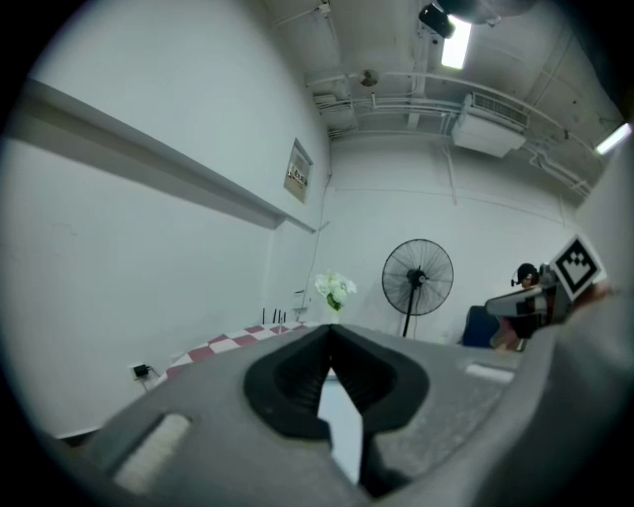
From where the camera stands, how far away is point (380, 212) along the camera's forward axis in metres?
1.709

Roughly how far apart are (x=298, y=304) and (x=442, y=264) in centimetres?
156.0

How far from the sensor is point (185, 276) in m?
0.691

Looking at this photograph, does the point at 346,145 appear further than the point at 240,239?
Yes

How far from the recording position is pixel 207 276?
2.703 feet

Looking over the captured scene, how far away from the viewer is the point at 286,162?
1.155 m

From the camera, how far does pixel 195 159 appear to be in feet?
1.728

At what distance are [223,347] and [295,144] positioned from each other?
5.344 ft

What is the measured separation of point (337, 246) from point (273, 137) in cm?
132.8

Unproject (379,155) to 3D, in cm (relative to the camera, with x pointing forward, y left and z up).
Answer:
(174.6, -83.8, 134.1)

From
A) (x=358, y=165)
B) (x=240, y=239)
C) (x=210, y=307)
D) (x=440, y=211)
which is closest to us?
(x=210, y=307)

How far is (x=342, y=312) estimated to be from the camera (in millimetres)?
1756

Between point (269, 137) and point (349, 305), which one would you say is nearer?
point (269, 137)

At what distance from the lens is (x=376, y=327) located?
160.9 cm

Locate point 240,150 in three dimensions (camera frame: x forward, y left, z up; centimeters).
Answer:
(74.0, 45.6, 60.3)

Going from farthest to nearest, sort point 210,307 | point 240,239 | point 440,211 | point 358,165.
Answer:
point 358,165 → point 440,211 → point 240,239 → point 210,307

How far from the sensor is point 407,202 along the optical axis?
63.11 inches

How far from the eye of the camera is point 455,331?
1269 mm

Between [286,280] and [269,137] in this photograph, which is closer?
[269,137]

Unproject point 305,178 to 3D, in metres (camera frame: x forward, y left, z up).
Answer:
(1.543, 0.130, 0.816)

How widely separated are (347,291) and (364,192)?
166.5 cm

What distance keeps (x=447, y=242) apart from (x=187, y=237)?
233.6 cm

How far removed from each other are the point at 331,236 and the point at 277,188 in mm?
962
